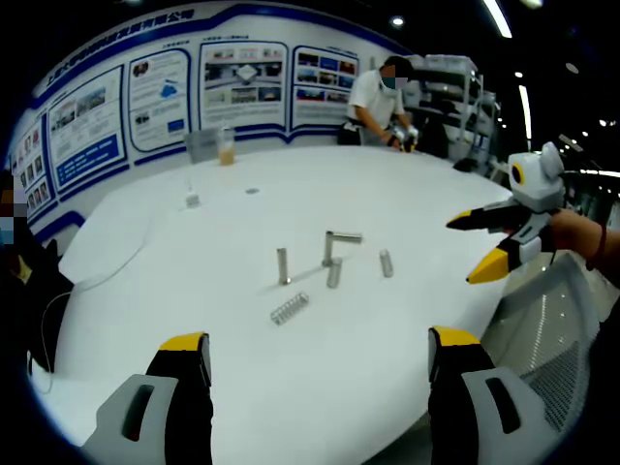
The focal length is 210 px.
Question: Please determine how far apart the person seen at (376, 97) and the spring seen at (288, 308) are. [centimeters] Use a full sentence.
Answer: The spring seen at (288, 308) lies at a distance from the person seen at (376, 97) of about 162.7 cm.

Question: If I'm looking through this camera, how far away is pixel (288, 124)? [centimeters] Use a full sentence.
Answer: Pixel (288, 124) has a depth from the camera of 212.6 cm.

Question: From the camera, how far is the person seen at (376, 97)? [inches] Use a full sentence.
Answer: The camera is separated from the person seen at (376, 97) by 49.6 in.

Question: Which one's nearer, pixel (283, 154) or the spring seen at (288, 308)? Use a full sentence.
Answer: Pixel (283, 154) and the spring seen at (288, 308) differ in depth, and the closer of them is the spring seen at (288, 308).

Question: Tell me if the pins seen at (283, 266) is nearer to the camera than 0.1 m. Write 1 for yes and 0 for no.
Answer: 0

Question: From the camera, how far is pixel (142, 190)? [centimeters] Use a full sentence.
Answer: From the viewpoint of this photo, pixel (142, 190) is 61.8 cm away.

